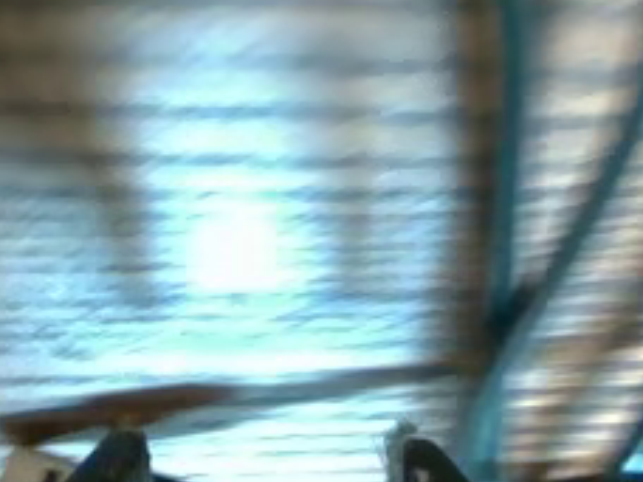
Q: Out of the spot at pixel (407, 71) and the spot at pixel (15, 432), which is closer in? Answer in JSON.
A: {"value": "spot at pixel (407, 71)"}
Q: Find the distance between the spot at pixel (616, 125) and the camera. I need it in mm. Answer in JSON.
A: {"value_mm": 97}
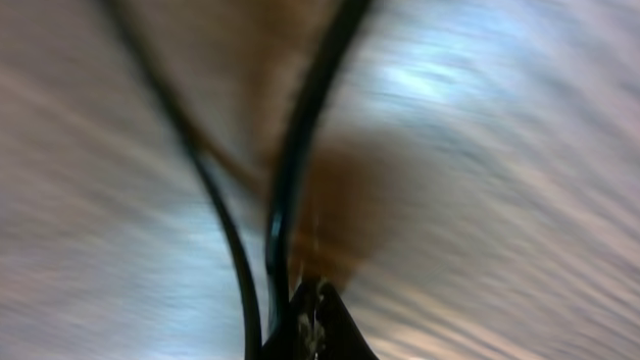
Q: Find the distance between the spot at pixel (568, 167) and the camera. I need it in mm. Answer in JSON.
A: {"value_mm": 78}
